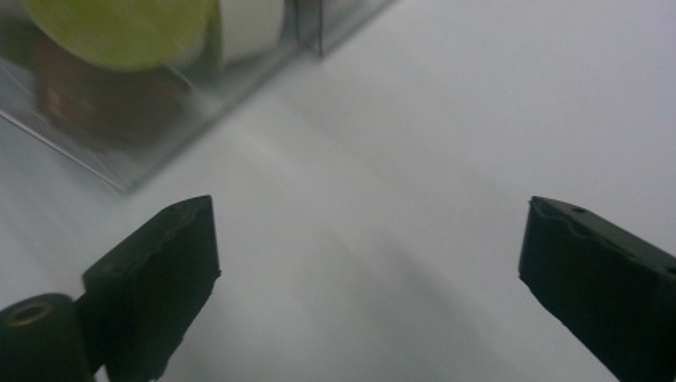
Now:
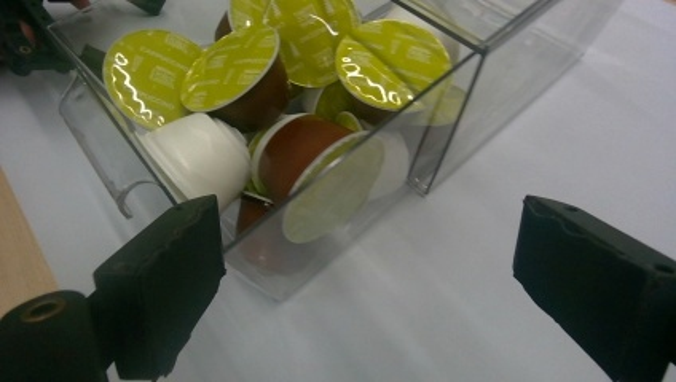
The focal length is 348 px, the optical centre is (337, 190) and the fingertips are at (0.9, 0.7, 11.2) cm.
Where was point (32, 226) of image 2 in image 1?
out of view
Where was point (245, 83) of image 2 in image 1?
out of view
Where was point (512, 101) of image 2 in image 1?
out of view
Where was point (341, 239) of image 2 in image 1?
[205, 109]
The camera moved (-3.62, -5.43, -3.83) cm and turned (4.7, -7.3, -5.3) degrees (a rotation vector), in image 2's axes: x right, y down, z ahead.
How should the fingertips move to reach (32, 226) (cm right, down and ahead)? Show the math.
Match in image 1: out of view, so can't triangulate
Estimated depth ≈ 21.5 cm
Right of the camera ≈ -19.0 cm
Down from the camera ≈ 2.3 cm
From the fingertips = (right, down, depth) − fingertips = (-19.0, 2.3, 21.5) − (0.9, 0.7, 11.2) = (-19.9, 1.6, 10.3) cm
Is that point where the fingertips would close? no
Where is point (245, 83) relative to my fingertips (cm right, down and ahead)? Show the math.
Match in image 1: out of view, so can't triangulate
Estimated depth ≈ 14.3 cm
Right of the camera = (x − centre x) × depth / focal length = (245 − 337) × 14.3 / 348 = -3.8 cm
Down from the camera = (y − centre y) × depth / focal length = (83 − 190) × 14.3 / 348 = -4.4 cm
From the fingertips = (right, down, depth) − fingertips = (-3.8, -4.4, 14.3) − (0.9, 0.7, 11.2) = (-4.7, -5.1, 3.1) cm
Is that point where the fingertips would close? no
